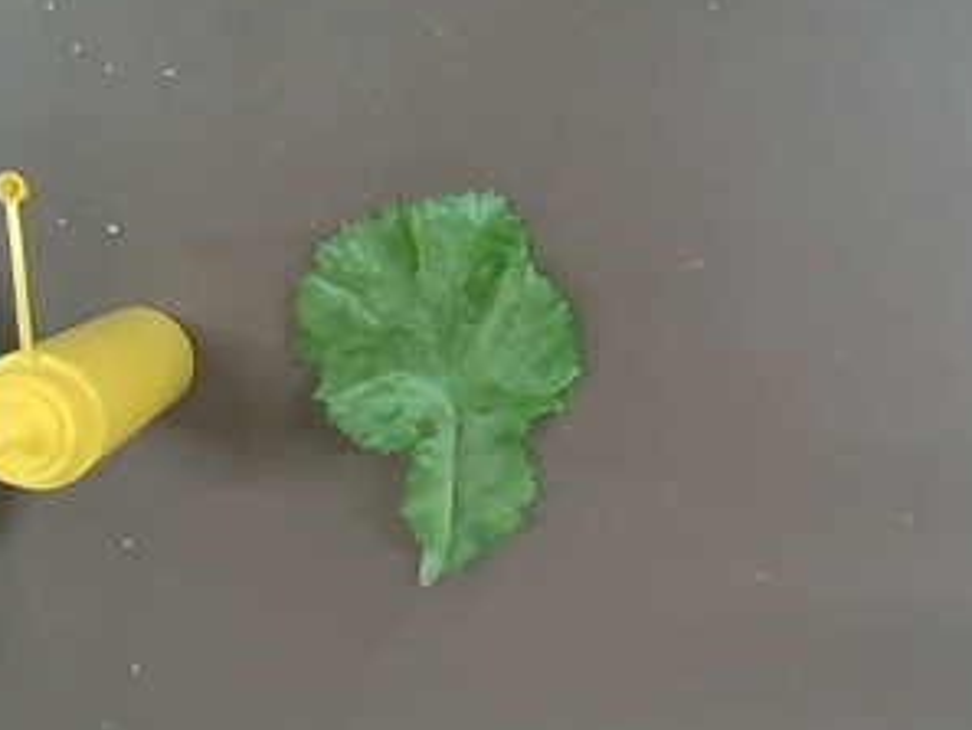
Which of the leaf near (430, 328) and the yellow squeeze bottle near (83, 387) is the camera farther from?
The leaf
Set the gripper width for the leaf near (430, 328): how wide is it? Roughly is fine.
108 millimeters
